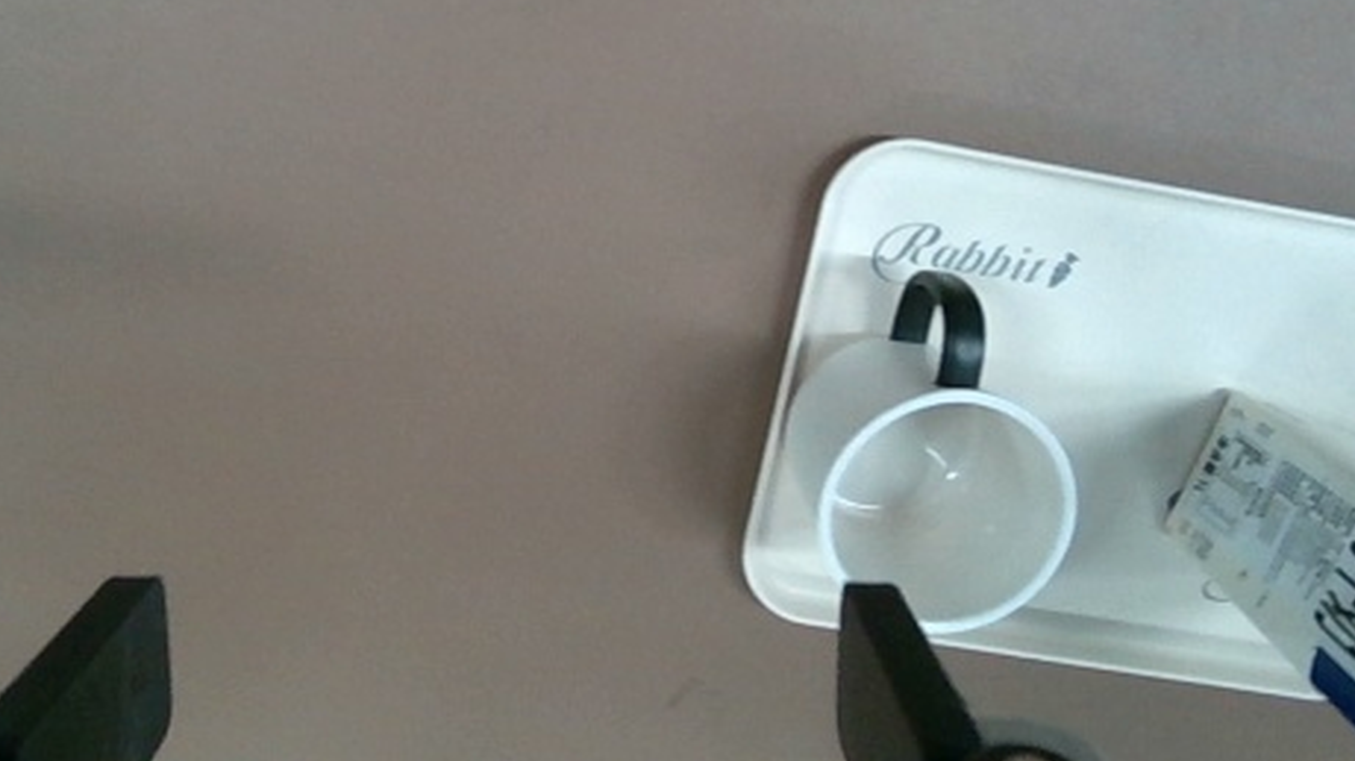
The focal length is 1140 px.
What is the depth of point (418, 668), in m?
0.52
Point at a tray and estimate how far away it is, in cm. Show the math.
Pixel: (1136, 301)
Endpoints: (1084, 666), (1171, 189)
Size in pixels = sqrt((1171 - 1084)^2 + (666 - 189)^2) = 485 px
Physical size: about 22.1 cm
Depth = focal length * physical size / size in pixels = 1140 * 22.1 / 485 = 51.9 cm
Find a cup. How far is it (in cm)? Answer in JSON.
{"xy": [939, 492], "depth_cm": 50.3}
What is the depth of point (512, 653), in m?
0.52
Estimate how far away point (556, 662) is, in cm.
52.2
